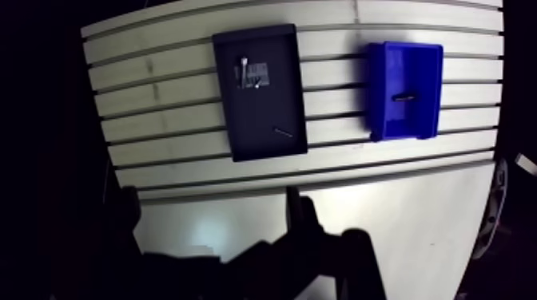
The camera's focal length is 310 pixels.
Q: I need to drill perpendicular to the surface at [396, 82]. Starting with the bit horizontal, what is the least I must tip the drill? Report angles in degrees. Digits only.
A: 88
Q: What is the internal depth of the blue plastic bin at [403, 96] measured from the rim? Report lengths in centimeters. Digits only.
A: 7.1
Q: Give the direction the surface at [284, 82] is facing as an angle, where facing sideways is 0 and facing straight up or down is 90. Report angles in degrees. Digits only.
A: 87
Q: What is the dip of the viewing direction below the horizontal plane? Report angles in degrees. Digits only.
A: 70
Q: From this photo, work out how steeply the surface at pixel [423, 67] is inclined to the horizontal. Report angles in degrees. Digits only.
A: 84
